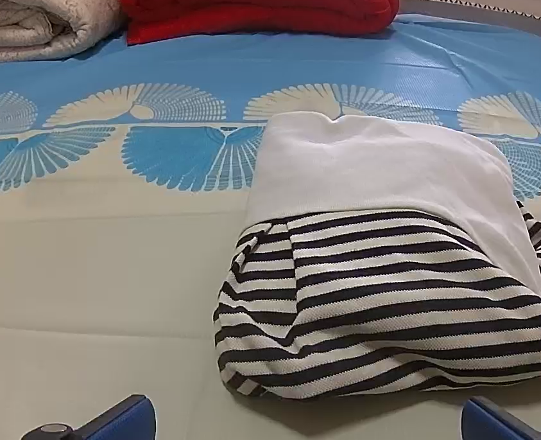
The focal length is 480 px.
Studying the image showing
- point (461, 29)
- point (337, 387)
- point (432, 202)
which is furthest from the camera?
point (461, 29)

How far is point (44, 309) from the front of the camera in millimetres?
368

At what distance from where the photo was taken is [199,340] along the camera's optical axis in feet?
1.122

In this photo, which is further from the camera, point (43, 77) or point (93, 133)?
point (43, 77)

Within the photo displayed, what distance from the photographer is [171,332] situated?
0.349 meters

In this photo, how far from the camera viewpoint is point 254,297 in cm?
30.7

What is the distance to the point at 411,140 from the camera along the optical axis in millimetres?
408

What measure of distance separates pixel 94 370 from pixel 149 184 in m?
0.241

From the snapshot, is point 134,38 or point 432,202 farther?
point 134,38

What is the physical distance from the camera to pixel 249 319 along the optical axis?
11.52 inches

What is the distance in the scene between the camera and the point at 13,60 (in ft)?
3.023

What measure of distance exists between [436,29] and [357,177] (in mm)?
891

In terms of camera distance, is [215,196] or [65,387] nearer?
[65,387]

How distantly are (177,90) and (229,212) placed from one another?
13.68 inches

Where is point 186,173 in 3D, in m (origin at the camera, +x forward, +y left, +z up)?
(0.530, 0.095, 0.054)

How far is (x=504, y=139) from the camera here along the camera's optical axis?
24.14 inches

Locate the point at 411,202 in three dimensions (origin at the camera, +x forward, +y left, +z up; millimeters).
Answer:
(343, -104, 15)

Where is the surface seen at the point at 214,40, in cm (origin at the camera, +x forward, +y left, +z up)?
(93.9, 12.0, 37.5)

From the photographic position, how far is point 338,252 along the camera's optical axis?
31.4 centimetres

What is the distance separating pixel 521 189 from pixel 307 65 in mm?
452

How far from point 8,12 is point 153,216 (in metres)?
0.786

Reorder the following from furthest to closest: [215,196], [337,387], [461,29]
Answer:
[461,29] → [215,196] → [337,387]
